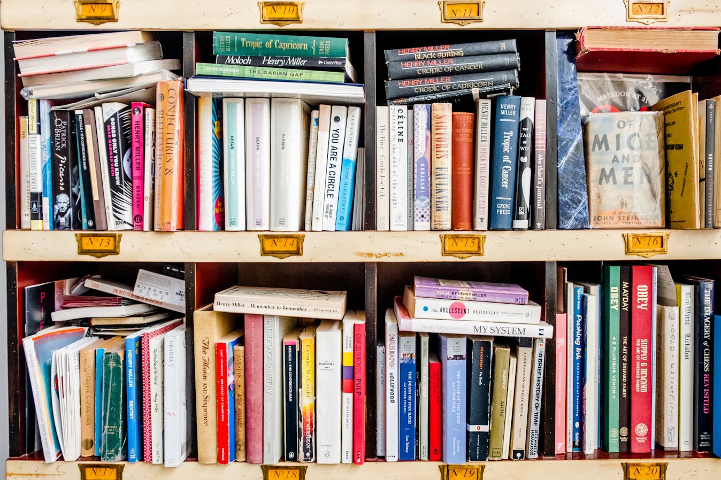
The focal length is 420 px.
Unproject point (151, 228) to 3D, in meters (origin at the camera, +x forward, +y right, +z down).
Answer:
(1.01, -0.51, -0.03)

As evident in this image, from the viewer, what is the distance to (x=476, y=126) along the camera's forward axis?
1.01 m

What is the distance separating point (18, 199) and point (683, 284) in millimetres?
1639

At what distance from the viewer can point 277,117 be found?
99 centimetres

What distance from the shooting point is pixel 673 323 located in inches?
40.1

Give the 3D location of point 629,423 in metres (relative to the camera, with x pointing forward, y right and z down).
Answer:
(1.03, 0.65, 0.45)

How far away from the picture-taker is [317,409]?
0.99 m

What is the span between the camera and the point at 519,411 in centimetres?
102

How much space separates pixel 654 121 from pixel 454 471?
0.97 m

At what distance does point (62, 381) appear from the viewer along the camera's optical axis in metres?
0.99

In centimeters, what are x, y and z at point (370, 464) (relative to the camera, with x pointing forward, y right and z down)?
(101, 2, 54)

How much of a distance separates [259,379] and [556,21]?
110 centimetres

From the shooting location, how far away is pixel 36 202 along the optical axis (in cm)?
100

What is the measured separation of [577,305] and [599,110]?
50 centimetres

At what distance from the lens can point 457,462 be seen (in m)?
1.00

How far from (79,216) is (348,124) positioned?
701mm

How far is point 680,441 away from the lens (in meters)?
1.04

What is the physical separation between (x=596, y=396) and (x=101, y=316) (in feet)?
4.16
